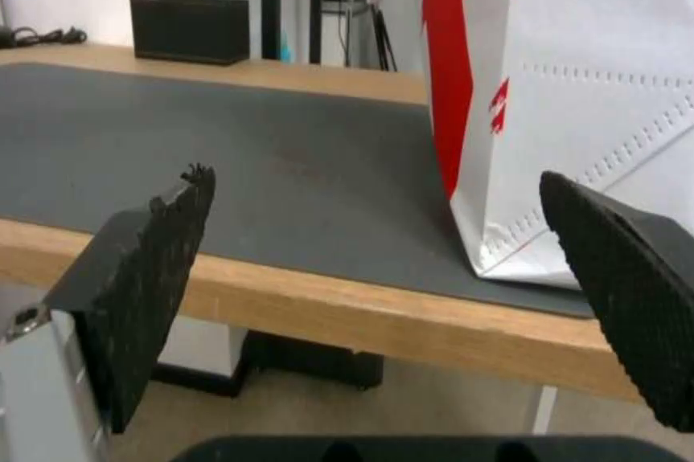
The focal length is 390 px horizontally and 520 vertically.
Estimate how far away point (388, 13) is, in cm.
287.5
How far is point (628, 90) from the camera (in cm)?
21.3
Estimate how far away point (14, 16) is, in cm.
91.6
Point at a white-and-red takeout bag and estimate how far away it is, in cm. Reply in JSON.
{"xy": [575, 10], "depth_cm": 20.9}
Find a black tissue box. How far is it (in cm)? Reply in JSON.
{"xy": [191, 29], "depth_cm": 75.1}
